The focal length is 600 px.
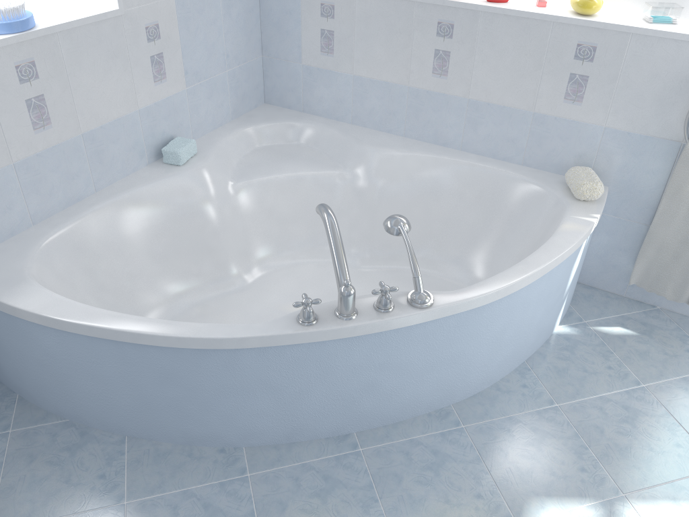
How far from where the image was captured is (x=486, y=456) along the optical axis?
5.77 ft

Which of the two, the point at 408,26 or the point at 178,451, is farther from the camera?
the point at 408,26

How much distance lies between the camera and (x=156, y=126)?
223 cm

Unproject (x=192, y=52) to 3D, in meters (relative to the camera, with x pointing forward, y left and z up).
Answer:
(2.28, 0.58, 0.79)

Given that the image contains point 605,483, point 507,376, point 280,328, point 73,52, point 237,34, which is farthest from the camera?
point 237,34

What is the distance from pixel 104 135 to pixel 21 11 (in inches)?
17.7

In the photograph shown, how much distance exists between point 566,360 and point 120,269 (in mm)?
1589

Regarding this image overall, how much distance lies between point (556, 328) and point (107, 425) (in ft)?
5.21

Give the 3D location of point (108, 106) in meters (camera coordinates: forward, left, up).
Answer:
(2.01, 0.79, 0.51)

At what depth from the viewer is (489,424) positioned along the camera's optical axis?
1857 mm

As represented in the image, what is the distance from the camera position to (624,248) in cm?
230

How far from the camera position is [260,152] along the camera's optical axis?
257cm

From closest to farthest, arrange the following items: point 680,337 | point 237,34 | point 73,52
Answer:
point 73,52
point 680,337
point 237,34

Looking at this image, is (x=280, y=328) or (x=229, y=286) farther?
(x=229, y=286)

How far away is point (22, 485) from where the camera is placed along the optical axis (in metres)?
1.64

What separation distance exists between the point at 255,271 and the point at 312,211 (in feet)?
1.13

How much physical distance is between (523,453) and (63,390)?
1.37m

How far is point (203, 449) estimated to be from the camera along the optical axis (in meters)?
1.75

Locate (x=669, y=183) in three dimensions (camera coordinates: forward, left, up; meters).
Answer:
(2.03, -1.11, 0.26)

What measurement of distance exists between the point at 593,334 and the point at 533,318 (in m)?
0.41

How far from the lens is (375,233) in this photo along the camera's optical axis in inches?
96.8

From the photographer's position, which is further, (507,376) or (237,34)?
(237,34)

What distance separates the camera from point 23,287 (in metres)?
1.64
